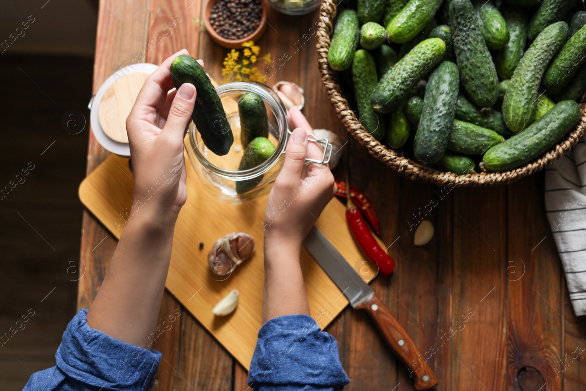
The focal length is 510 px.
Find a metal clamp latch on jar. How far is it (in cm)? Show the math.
Position in the image: (323, 146)
Endpoints: (287, 135), (331, 155)
Apparent span = sqrt((331 - 287)^2 + (155 - 135)^2) = 48 px
Real span: about 5.0 cm
Depth = focal length * real span / apparent span = 510 * 5.0 / 48 = 53.1 cm
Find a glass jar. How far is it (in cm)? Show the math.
Position in the image: (229, 163)
Endpoints: (208, 190), (281, 103)
Apparent span = sqrt((281 - 208)^2 + (190 - 103)^2) = 114 px
Real span: about 11.8 cm
Depth = focal length * real span / apparent span = 510 * 11.8 / 114 = 52.8 cm
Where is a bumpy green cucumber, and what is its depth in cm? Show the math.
Position in the image: (531, 77)
Endpoints: (508, 127), (558, 21)
Apparent span = sqrt((558 - 508)^2 + (127 - 21)^2) = 117 px
Real span: about 11.4 cm
Depth = focal length * real span / apparent span = 510 * 11.4 / 117 = 49.7 cm
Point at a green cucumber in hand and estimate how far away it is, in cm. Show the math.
Position in the image: (204, 105)
Endpoints: (180, 54), (226, 153)
Apparent span = sqrt((226 - 180)^2 + (153 - 54)^2) = 109 px
Real span: about 9.8 cm
Depth = focal length * real span / apparent span = 510 * 9.8 / 109 = 45.9 cm
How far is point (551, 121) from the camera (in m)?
0.49
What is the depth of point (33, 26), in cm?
70.7
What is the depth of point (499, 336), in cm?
56.9
